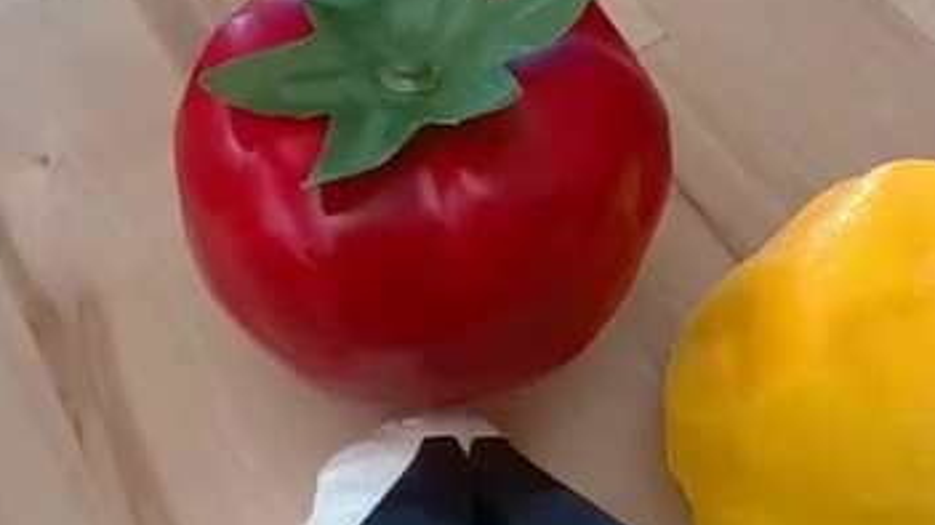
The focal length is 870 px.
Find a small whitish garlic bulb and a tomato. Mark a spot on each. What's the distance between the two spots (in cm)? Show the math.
Small whitish garlic bulb: pixel (366, 467), depth ≈ 12.8 cm
Tomato: pixel (424, 123), depth ≈ 9.5 cm
Offset in the image plane ≈ 4.3 cm
Depth offset = 12.8 − 9.5 = 3.3 cm
Distance = √(offset in the image plane² + depth offset²) = √(4.3² + 3.3²) = 5.4 cm
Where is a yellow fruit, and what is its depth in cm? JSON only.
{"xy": [880, 377], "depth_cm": 10.4}
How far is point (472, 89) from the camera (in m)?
0.095
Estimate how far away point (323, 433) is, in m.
0.148
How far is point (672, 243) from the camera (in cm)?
16.1
